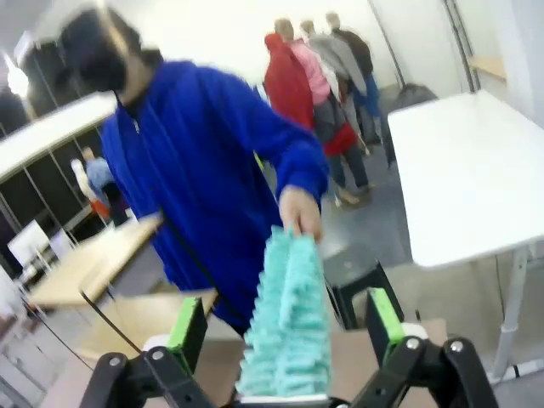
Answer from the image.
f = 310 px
**Camera distance of pixel (355, 218), in metres? Tell me briefly.**
Around 2.33 metres.

**If I'm looking through this camera, how far away is pixel (198, 18), in metres? Tell me briefly.**
Around 3.99 metres.

**Which sits closer to the camera, pixel (53, 141) or pixel (445, 73), in this frame? Tell me briefly.**
That would be pixel (445, 73).

**Which is more close to camera, pixel (218, 350) or pixel (403, 296)? Tell me briefly.**
Should be pixel (218, 350).

